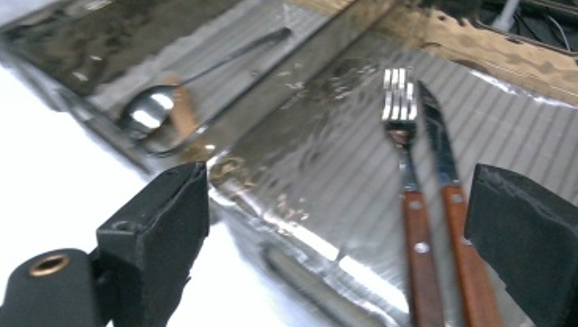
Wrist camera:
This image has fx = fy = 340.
- the spot at pixel (387, 247) depth: 0.201 m
- the spot at pixel (444, 24) distance from the spot at pixel (529, 67): 0.076 m
- distance camera to the spot at pixel (157, 231): 0.067 m
- lens-to-spot at pixel (493, 323) distance: 0.162 m
- real distance the spot at pixel (278, 130) to the spot at pixel (493, 323): 0.141 m
- the spot at pixel (444, 24) distance to camera: 0.284 m
- proximity winner the spot at pixel (529, 67) vs the spot at pixel (264, 316): the spot at pixel (264, 316)
- the spot at pixel (278, 130) depth value: 0.177 m
